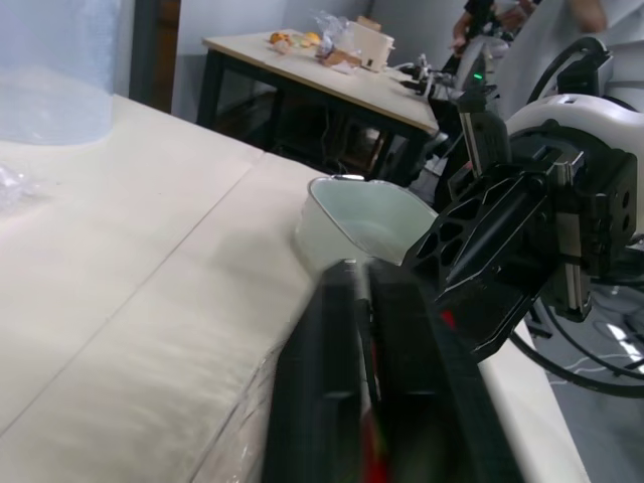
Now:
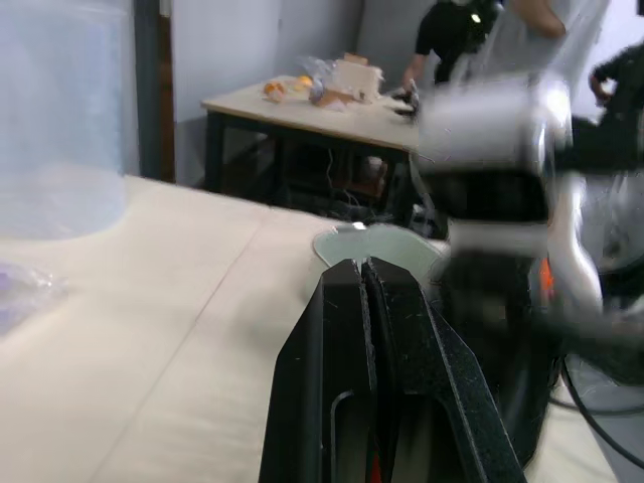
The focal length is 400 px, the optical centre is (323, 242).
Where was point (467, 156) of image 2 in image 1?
moved
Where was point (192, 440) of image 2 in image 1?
[159, 364]
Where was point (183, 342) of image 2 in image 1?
[160, 267]
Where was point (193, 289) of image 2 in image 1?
[176, 217]
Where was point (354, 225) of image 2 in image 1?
[353, 177]
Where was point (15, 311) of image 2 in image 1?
out of view
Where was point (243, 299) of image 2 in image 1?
[227, 235]
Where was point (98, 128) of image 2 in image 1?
[90, 28]
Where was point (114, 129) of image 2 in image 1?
[108, 34]
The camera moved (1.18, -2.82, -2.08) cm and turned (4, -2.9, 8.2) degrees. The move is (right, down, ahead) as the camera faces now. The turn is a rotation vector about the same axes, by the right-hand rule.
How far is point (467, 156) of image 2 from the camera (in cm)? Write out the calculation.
In image 1: it moved, so can't triangulate
Estimated depth ≈ 11.9 cm
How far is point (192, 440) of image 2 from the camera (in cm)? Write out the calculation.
In image 1: (159, 364)
Lens distortion: small
With the camera's turn undone = (159, 364) rotated by (-4, 2.9, -8.2) degrees = (199, 414)
Shift in y = 414 - 440 = -26 px
Pixels from centre = 414 - 242 = 172 px
Depth = (focal length × move down - pixels from centre × move ahead) / shift = (400 × (-2.82) - 172 × (-2.08)) / (-26) = (-1128 - (-357.76)) / (-26) = -770.24 / (-26) = 29.6 cm
